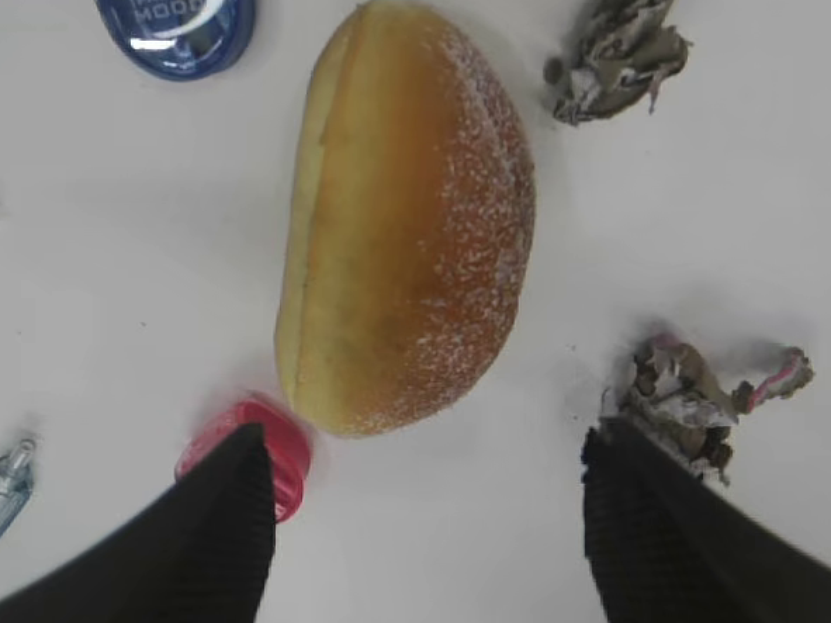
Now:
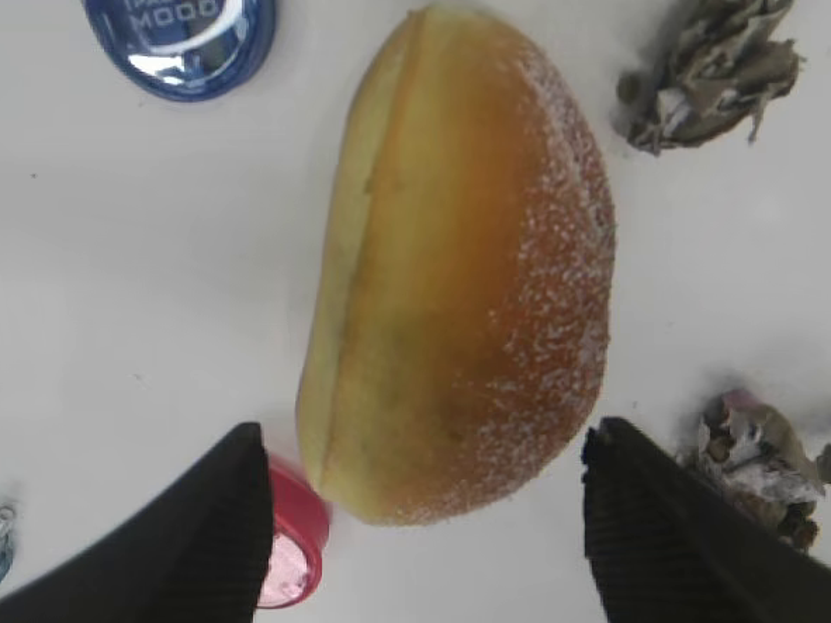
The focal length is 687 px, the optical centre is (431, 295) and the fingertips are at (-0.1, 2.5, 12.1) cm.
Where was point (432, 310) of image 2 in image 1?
[375, 239]
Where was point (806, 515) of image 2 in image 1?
[721, 439]
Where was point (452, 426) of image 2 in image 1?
[396, 339]
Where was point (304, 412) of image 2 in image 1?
[278, 339]
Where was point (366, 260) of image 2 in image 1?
[322, 201]
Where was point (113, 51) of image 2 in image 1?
[119, 37]
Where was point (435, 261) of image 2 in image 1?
[375, 199]
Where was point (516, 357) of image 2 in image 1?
[444, 278]
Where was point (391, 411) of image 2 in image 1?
[347, 327]
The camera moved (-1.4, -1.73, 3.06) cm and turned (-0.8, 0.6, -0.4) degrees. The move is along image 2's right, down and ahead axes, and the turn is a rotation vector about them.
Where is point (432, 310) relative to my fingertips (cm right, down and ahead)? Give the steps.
Match in image 1: (375, 239)
Lens distortion: small
With the camera's turn undone = (375, 239) rotated by (0.8, -0.6, 0.4) degrees = (368, 229)
Parallax in y = 229 - 310 = -81 px
Pixels from centre = 229 - 295 = -66 px
Depth = (focal length * move down - pixels from centre * move ahead) / parallax = (687 * (-1.73) - (-66) * 3.06) / (-81) = (-1188.51 - (-201.96)) / (-81) = -986.55 / (-81) = 12.2 cm
Right of the camera = (x - centre x) * depth / focal length = (432 - 431) * 12.2 / 687 = 0.0 cm
Down from the camera = (y - centre y) * depth / focal length = (310 - 295) * 12.2 / 687 = 0.3 cm
Offset = (right, down, depth) - fingertips = (0.0, 0.3, 12.2) - (-0.1, 2.5, 12.1) = (0.1, -2.2, 0.1) cm
Would the fingertips close on that exact spot? no
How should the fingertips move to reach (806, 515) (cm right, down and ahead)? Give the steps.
Match in image 1: (721, 439)
Lens distortion: small
With the camera's turn undone = (721, 439) rotated by (0.8, -0.6, 0.4) degrees = (711, 430)
Parallax in x = 711 - 806 = -95 px
Pixels from centre = 711 - 431 = 280 px
Depth = (focal length * move right - pixels from centre * move ahead) / parallax = (687 * (-1.4) - 280 * 3.06) / (-95) = (-961.8 - 856.8) / (-95) = -1818.6 / (-95) = 19.1 cm
Right of the camera = (x - centre x) * depth / focal length = (806 - 431) * 19.1 / 687 = 10.4 cm
Down from the camera = (y - centre y) * depth / focal length = (515 - 295) * 19.1 / 687 = 6.1 cm
Offset = (right, down, depth) - fingertips = (10.4, 6.1, 19.1) - (-0.1, 2.5, 12.1) = (10.5, 3.6, 7.0) cm
Would the fingertips close on that exact spot? no
